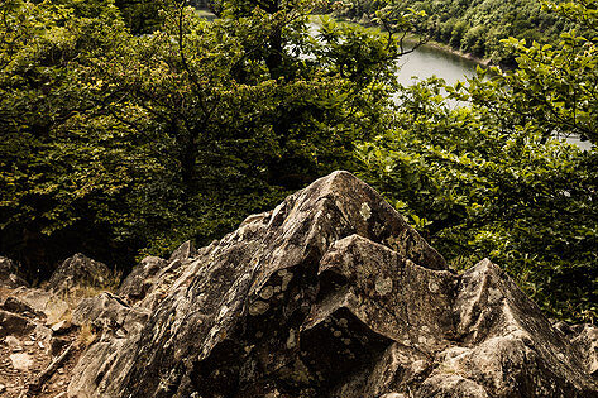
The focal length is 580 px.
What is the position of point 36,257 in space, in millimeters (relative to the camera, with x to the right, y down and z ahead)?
(-7573, 1505, 17925)

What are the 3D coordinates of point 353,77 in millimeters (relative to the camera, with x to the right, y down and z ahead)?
(1820, -4054, 18506)

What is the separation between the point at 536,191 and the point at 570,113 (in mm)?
1374

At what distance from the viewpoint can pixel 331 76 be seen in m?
17.1

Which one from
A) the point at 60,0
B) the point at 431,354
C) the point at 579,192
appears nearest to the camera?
the point at 431,354

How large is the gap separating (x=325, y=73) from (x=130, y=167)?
6.16 metres

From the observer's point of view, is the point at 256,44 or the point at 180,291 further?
the point at 256,44

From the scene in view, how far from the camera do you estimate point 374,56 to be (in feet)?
59.7

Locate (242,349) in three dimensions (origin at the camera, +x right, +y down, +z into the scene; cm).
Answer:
(-51, 135, 578)

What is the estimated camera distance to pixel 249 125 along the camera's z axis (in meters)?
15.9

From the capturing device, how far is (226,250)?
7.19m

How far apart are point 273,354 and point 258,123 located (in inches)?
435

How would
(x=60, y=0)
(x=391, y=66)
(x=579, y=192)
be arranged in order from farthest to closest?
(x=60, y=0)
(x=391, y=66)
(x=579, y=192)

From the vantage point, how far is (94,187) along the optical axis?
48.1 ft

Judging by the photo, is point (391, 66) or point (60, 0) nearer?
point (391, 66)

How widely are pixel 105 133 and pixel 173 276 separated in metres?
7.88

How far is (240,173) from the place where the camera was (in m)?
15.5

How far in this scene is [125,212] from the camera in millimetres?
16146

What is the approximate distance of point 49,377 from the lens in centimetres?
846

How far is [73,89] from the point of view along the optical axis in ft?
55.0

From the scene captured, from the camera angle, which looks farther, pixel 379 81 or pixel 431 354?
pixel 379 81

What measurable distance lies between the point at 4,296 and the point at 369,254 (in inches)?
297

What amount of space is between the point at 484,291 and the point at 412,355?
3.78ft
